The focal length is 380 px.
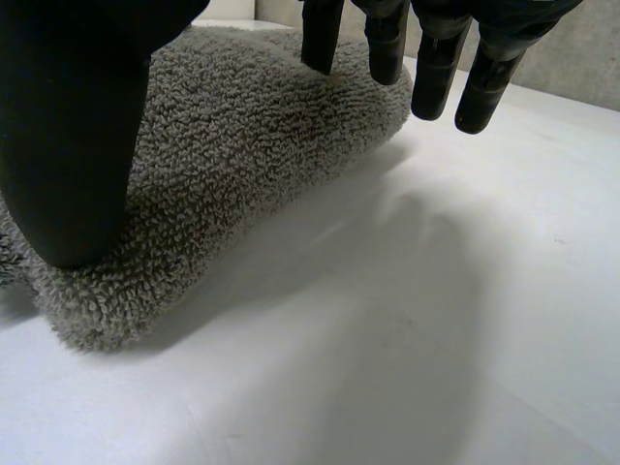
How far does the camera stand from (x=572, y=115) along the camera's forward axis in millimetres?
461

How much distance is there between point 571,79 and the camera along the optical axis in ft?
1.682

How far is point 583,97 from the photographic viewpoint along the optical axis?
50.9cm

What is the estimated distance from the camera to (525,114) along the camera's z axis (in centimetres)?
45.2

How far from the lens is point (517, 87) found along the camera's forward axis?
0.548 metres
